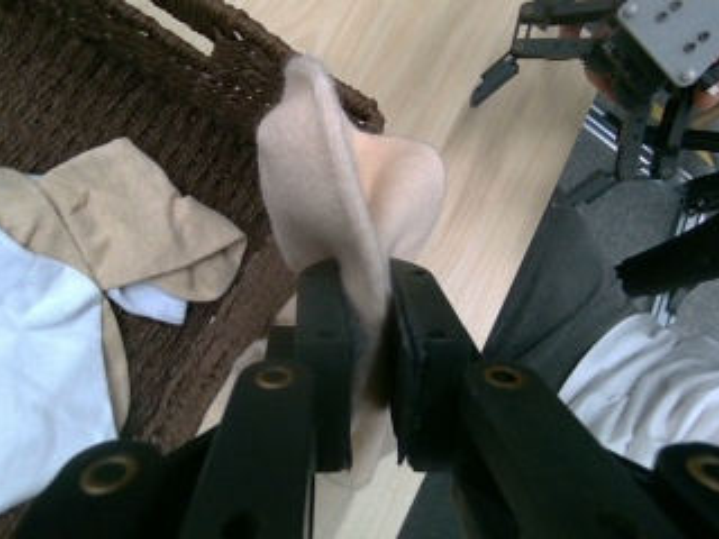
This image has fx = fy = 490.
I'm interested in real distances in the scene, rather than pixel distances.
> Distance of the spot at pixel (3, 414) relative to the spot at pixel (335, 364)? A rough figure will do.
That's roughly 256 millimeters.
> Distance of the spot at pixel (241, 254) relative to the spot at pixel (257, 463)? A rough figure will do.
That's roughly 266 millimeters.
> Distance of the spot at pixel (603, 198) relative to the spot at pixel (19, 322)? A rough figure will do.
That's roughly 1346 millimeters.
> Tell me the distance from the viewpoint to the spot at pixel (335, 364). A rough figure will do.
The depth is 76 millimeters.
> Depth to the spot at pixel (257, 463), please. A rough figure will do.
About 53 millimeters.
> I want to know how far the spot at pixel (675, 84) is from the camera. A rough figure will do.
Roughly 309 millimeters from the viewpoint.
